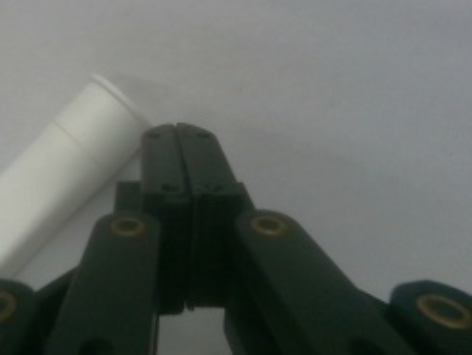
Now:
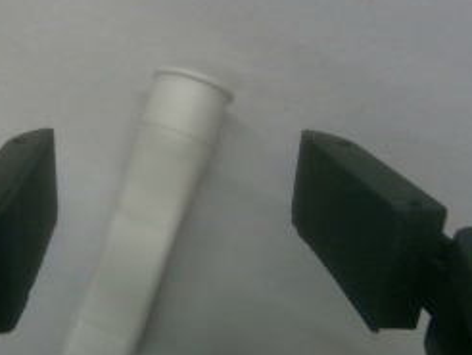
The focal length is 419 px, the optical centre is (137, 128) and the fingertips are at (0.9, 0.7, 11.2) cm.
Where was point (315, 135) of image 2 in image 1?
[183, 127]
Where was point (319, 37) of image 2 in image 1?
[196, 26]
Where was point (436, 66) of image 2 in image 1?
[307, 42]
